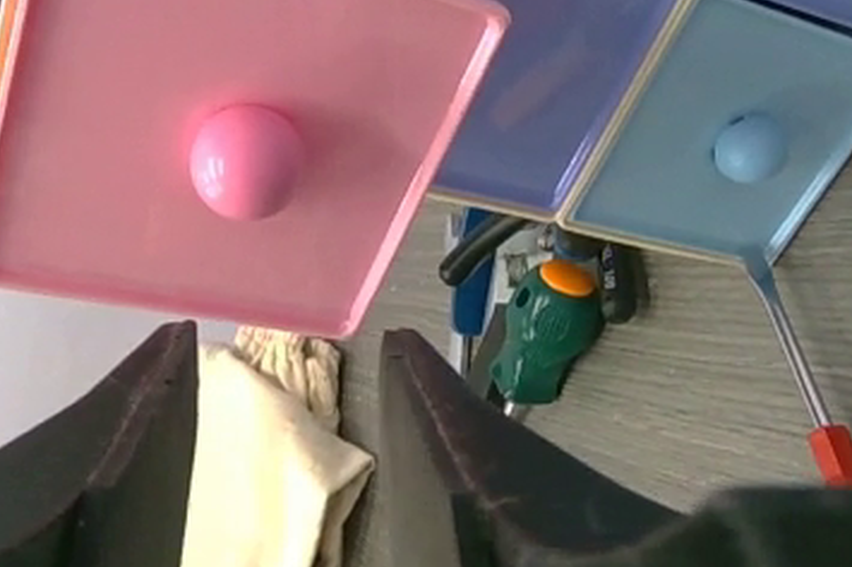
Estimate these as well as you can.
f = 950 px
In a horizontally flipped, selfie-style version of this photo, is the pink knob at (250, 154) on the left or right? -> Right.
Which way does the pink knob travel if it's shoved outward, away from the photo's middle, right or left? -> Left.
